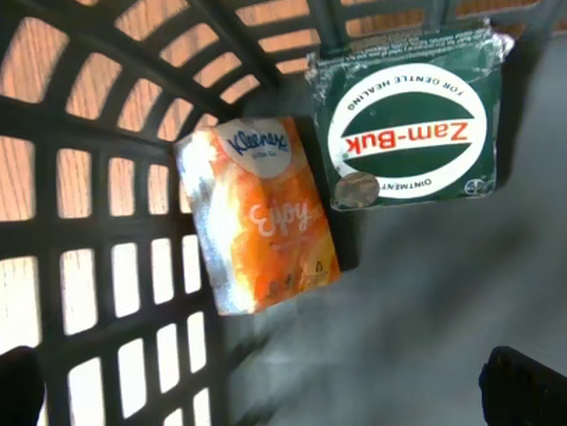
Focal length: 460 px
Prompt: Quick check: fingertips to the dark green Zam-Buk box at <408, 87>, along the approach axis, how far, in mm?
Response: Approximately 88 mm.

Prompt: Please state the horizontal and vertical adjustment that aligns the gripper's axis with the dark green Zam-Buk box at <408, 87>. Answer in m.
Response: Right by 0.052 m / up by 0.043 m.

